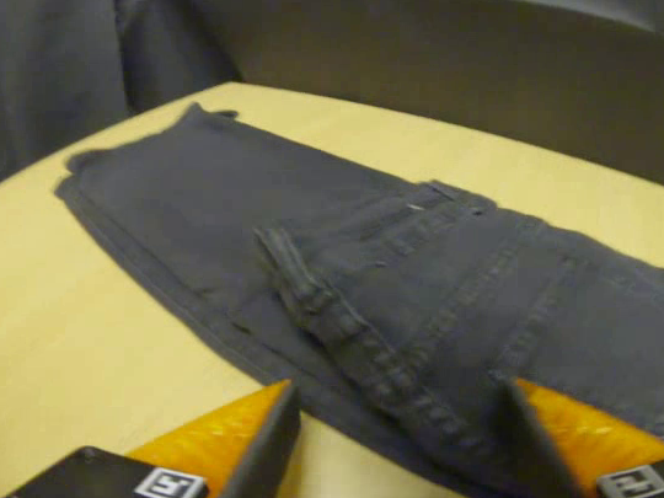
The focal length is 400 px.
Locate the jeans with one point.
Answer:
[400,293]

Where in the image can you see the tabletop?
(19, 367)

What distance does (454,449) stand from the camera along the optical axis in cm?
14.0

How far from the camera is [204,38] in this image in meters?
0.556

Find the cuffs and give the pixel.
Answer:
[154,145]

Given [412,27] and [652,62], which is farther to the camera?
[412,27]

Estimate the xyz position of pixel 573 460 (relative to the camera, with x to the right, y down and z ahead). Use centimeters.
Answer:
(6.1, 6.7, 7.8)

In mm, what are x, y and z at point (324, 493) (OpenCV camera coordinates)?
(-9, 123, 145)

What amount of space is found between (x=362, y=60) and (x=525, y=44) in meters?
0.207

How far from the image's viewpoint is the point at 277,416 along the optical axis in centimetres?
12.7

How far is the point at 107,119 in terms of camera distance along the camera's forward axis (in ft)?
1.814

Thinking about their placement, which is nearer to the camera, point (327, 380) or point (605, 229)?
point (327, 380)

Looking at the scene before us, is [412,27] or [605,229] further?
[412,27]

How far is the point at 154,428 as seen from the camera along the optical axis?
17.3cm

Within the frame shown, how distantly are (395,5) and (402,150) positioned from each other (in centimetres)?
19.7

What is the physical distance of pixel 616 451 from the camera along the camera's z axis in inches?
2.97

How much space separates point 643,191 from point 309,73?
46.6 cm

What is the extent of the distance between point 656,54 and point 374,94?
1.147 ft

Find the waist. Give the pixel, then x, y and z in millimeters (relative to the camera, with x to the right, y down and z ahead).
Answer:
(351, 348), at (8, 54, 182)

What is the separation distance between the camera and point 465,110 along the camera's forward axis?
1.407 feet

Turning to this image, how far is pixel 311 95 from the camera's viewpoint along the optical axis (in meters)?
0.542
